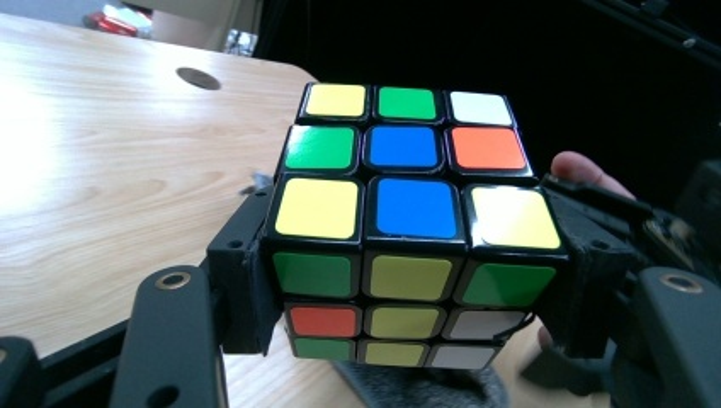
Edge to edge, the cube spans 5.9 cm.
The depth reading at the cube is 7.3 cm.
